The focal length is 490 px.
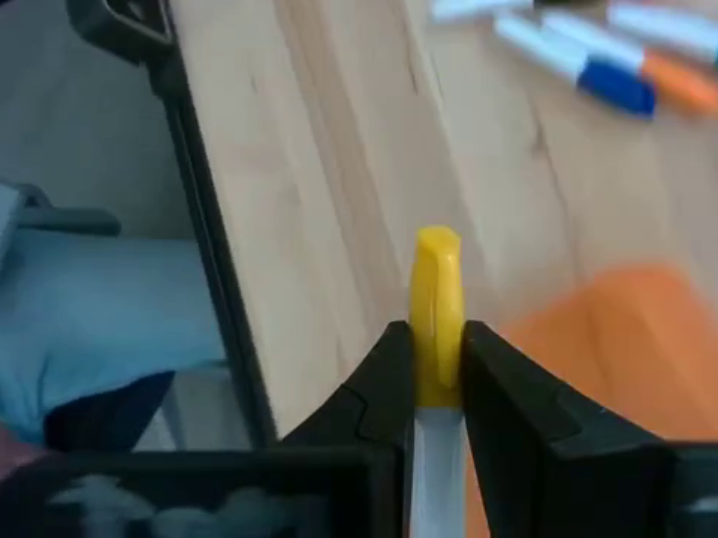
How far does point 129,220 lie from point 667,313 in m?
1.302

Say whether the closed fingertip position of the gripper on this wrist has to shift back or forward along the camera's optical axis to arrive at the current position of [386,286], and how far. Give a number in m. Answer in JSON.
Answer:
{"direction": "forward", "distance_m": 0.150}

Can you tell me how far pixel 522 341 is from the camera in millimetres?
232

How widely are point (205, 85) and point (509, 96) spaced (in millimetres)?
179

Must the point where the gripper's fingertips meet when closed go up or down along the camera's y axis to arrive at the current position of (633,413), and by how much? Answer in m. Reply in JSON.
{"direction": "down", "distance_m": 0.048}

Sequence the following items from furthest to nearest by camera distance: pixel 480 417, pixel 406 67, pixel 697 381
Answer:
pixel 406 67
pixel 697 381
pixel 480 417

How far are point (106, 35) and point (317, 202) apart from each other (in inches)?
5.63

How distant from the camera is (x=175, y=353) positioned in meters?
0.639

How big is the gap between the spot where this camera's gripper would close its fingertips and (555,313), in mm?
140

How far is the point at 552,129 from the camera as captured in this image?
0.746 ft

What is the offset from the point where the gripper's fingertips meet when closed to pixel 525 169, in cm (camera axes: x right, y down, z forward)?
(6.2, -6.7, 12.4)

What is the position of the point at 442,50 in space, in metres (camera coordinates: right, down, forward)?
(0.043, -0.113, 0.247)

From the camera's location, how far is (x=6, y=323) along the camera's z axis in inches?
23.53

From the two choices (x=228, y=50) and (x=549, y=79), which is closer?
(x=549, y=79)

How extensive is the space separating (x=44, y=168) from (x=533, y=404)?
1626mm

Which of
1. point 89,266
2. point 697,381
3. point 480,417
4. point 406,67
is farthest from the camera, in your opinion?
point 89,266

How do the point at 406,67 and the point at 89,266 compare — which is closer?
the point at 406,67

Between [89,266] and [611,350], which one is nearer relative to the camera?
[611,350]

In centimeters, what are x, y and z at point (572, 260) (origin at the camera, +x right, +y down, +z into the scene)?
(10.2, -0.4, 22.4)

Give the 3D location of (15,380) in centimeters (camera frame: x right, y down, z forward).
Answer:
(-40.6, 13.3, 61.0)

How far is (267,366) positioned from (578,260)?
0.583ft

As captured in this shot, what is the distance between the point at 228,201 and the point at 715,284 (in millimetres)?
256

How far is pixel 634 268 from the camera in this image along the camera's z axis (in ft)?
0.702

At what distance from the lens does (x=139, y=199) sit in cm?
127.6

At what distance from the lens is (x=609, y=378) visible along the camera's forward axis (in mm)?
218

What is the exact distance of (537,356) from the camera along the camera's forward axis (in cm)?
23.0

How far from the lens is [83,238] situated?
646mm
